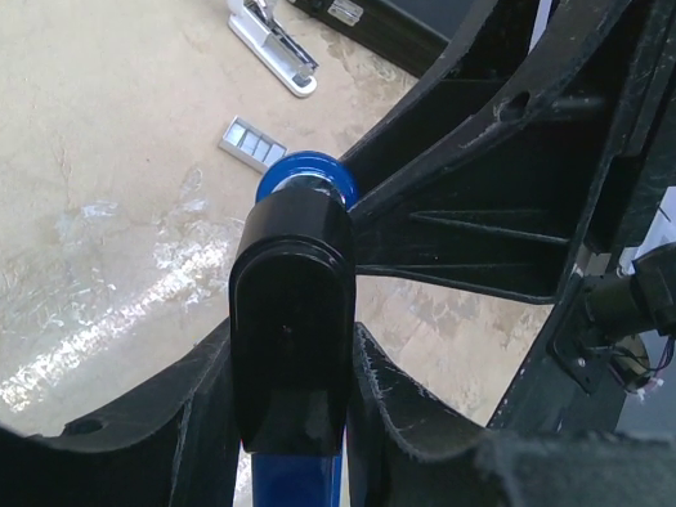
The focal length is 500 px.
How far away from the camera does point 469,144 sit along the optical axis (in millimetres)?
140

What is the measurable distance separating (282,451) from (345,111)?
1.435 feet

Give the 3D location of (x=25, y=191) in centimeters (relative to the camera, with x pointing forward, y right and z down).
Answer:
(33.0, -21.2, -4.2)

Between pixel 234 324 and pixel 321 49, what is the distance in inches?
18.97

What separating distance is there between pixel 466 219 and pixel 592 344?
474mm

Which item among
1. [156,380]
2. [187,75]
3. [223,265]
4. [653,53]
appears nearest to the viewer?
[156,380]

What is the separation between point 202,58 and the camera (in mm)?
445

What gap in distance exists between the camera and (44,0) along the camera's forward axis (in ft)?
1.272

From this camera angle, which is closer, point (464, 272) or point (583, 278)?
point (464, 272)

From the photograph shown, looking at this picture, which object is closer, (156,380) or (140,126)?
(156,380)

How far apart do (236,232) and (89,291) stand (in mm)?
118

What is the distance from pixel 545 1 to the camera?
16.5 centimetres

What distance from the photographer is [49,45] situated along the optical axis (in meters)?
0.376

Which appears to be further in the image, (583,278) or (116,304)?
(583,278)

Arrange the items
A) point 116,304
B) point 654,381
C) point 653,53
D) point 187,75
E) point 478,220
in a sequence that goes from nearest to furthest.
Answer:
point 653,53 → point 478,220 → point 116,304 → point 187,75 → point 654,381

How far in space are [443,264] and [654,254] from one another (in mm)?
429

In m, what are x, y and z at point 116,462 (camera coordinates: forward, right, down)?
(0.041, -0.018, 0.017)

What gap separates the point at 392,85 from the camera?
56.7 centimetres

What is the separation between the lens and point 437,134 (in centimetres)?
18.7

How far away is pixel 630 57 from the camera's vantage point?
118 millimetres

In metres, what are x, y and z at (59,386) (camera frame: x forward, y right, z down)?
(0.301, -0.170, 0.082)

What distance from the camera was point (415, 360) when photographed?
0.444m

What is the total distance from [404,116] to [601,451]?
0.162m
